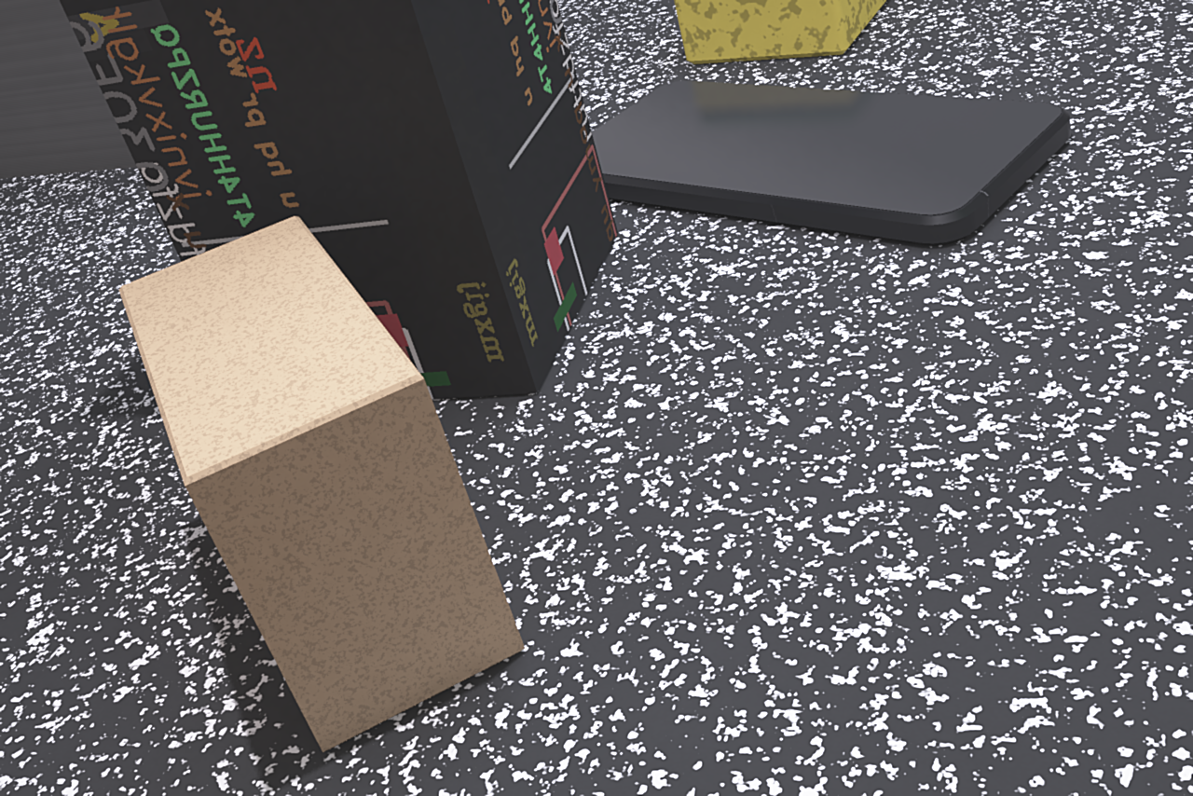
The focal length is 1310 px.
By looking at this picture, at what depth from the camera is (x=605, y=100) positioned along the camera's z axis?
1.498ft

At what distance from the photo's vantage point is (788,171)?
1.154 feet

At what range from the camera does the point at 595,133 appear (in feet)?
1.34

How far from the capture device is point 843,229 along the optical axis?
330mm

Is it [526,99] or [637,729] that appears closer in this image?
[637,729]

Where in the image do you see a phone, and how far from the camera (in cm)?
(829,157), 35.3 cm

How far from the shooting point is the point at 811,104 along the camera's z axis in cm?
38.6

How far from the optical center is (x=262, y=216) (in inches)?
11.58

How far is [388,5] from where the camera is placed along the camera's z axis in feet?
0.84

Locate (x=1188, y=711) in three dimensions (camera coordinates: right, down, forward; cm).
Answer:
(8.5, 4.5, 18.8)

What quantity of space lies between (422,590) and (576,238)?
0.14m

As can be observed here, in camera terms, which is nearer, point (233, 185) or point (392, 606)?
point (392, 606)

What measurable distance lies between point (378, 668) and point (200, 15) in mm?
140

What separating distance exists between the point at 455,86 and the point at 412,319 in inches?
2.22

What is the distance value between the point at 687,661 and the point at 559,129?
155 mm

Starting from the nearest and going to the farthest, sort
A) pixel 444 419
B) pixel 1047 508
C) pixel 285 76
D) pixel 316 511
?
pixel 316 511
pixel 1047 508
pixel 285 76
pixel 444 419

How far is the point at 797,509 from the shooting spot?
0.25m

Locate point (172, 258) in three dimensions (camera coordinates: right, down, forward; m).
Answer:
(-0.140, -0.046, 0.432)
